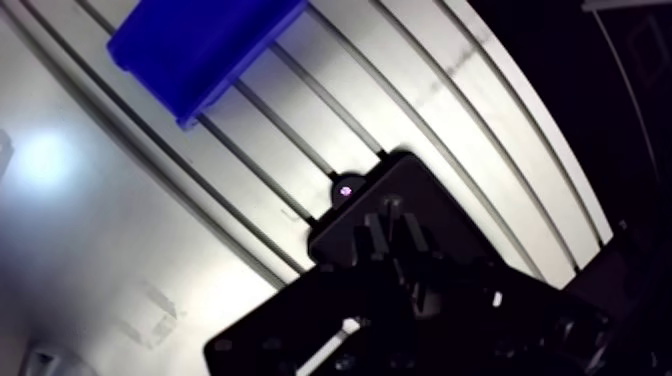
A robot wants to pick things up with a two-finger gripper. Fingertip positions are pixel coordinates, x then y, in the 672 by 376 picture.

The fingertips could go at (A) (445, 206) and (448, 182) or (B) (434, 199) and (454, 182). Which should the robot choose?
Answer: B

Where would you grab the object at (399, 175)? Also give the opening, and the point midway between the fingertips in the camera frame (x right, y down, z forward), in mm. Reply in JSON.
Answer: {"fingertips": [[404, 202], [437, 158]], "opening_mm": 56, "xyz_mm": [101, -12, 380]}

